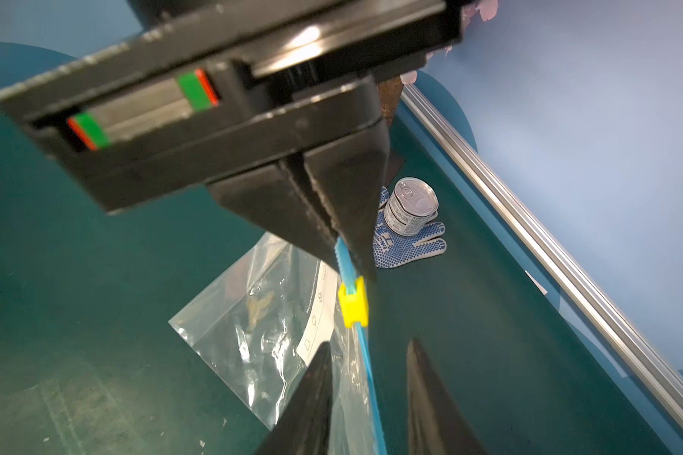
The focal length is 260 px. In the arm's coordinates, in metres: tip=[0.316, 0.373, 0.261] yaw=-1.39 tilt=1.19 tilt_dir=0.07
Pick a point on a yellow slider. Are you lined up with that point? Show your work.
Yellow slider: at (353, 307)
Where the gripper would land if it went straight down: (301, 416)
Gap right in the picture ≈ -0.009 m (measured parallel to the ground, though from here the point appears right of the landing spot)
Gap up in the picture ≈ 0.013 m
Picture right, in the arm's axes = (cos(yaw), sin(yaw)) = (cos(-1.39), sin(-1.39)) = (0.180, -0.984)
Picture up, in the arm's axes = (-sin(yaw), cos(yaw)) = (0.984, 0.180)
Move = gap right * picture right + gap up * picture up = -0.009 * (0.180, -0.984) + 0.013 * (0.984, 0.180) = (0.011, 0.011) m
Target = tip + move = (0.316, 0.373) + (0.011, 0.011) = (0.327, 0.384) m
Distance to move = sqrt(0.011^2 + 0.011^2) = 0.016 m
Lined up (within 0.02 m)? 0.016 < 0.02, so yes
